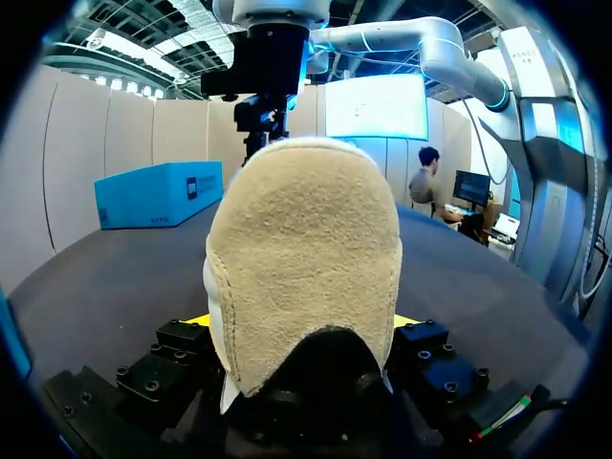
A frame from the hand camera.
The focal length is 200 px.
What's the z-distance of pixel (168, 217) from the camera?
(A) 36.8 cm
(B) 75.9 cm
A
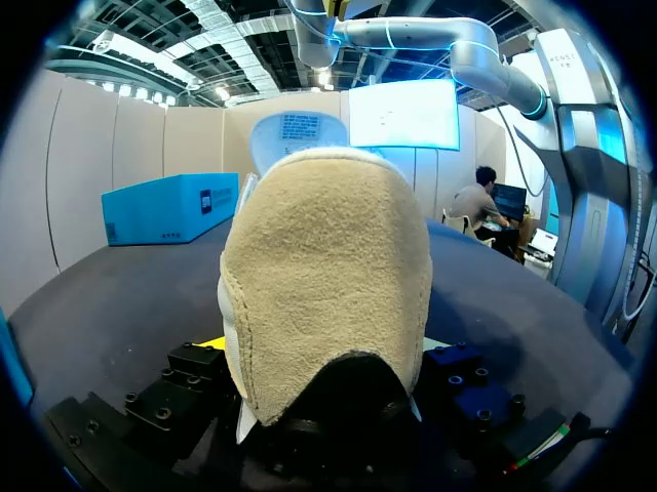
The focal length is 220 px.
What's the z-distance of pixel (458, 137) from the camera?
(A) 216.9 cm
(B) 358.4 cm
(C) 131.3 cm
C
